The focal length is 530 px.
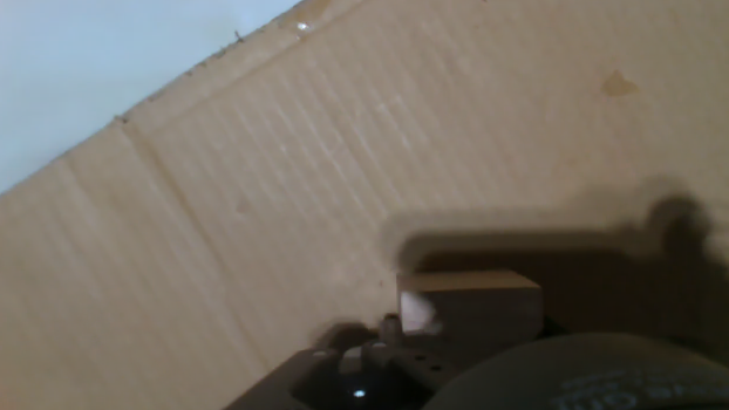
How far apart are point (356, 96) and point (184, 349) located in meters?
0.135

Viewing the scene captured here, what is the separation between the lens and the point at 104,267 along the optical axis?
0.234 meters

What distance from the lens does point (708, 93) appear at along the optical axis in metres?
0.235

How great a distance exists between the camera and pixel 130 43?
0.236 meters

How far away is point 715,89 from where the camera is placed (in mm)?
235

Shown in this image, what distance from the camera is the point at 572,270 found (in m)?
0.237

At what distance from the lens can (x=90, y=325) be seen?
235 millimetres

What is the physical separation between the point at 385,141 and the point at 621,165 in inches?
4.20

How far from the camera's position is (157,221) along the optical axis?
235 mm

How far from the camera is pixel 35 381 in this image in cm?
23.5

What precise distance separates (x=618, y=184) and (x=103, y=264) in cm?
23.0

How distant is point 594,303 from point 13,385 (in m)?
0.260

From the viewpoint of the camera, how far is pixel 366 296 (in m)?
0.237

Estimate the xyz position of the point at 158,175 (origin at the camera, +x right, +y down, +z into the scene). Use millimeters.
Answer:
(-90, -13, 235)

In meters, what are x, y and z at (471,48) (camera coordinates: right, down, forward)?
(0.048, -0.070, 0.235)

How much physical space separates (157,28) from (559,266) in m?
0.207

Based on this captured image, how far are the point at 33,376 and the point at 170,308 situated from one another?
0.217 ft

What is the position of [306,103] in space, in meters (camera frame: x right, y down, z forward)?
(-0.026, -0.045, 0.236)
